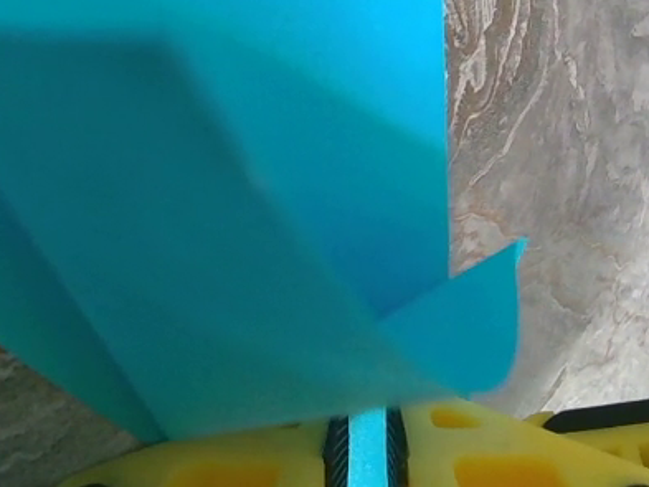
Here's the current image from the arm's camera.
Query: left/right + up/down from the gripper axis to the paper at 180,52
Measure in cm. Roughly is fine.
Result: The horizontal and vertical correction to target the paper at 180,52 is 2cm to the left and 6cm up.
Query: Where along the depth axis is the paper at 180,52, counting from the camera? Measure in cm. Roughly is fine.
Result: The distance from the camera to the paper at 180,52 is 6cm.
